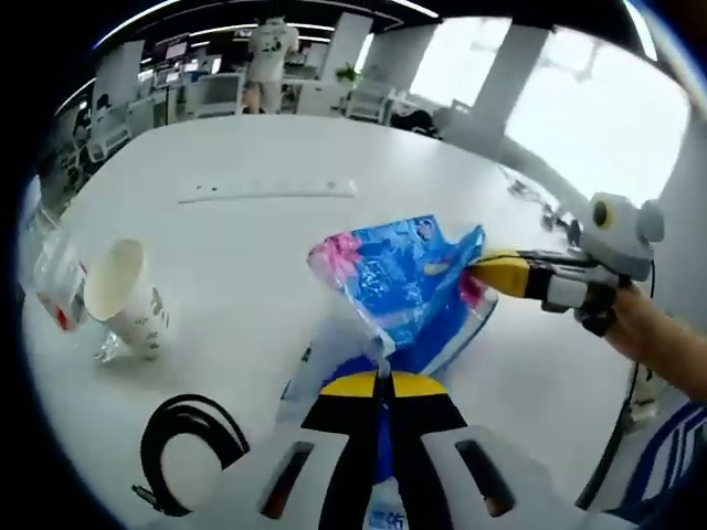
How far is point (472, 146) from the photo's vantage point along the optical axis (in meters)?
1.124

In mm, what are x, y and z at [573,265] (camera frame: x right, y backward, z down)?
(179, -157, -6)

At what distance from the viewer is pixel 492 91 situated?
186.3 centimetres

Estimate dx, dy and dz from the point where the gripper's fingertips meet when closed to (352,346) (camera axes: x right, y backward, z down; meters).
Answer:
(-0.017, -0.065, 0.011)

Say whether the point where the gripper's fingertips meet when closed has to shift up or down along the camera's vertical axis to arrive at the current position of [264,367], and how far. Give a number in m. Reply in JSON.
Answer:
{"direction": "down", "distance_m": 0.025}

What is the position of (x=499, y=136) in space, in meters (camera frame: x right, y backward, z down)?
(0.773, -1.137, -0.848)

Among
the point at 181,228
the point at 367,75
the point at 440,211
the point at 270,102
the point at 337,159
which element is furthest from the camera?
the point at 367,75

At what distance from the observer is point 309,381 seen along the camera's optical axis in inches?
6.25

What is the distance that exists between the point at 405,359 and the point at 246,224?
0.812ft

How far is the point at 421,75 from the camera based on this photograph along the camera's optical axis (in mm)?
2856

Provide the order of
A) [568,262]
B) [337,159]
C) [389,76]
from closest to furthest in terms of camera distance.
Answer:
[568,262] → [337,159] → [389,76]

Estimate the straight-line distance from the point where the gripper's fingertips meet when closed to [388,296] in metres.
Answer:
0.039

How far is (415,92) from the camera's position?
307.9 centimetres

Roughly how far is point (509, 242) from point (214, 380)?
523mm

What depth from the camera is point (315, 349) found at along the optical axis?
0.180 metres

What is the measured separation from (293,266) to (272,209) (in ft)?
0.361

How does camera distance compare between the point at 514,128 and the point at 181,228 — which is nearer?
the point at 181,228

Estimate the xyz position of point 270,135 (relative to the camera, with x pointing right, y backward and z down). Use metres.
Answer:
(-0.271, -0.482, -0.351)

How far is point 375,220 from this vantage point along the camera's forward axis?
334 millimetres

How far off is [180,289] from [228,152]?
358 mm

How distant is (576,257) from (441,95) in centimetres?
369.8

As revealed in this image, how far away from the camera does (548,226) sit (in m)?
0.647

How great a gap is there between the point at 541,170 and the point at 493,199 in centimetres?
179.3

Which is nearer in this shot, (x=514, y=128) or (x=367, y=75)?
(x=514, y=128)

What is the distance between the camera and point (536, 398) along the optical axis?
0.202m

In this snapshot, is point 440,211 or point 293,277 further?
point 440,211

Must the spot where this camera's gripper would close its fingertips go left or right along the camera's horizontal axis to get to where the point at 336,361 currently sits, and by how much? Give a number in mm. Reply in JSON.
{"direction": "left", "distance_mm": 29}
